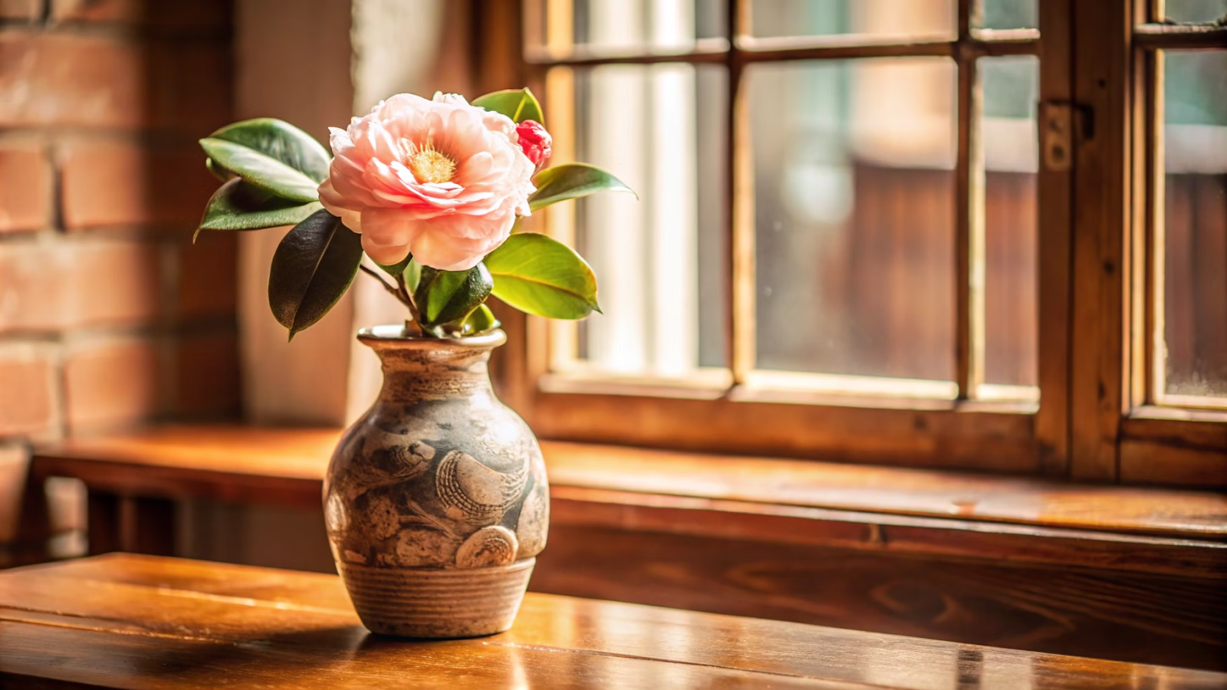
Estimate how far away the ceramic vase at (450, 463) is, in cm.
135.4
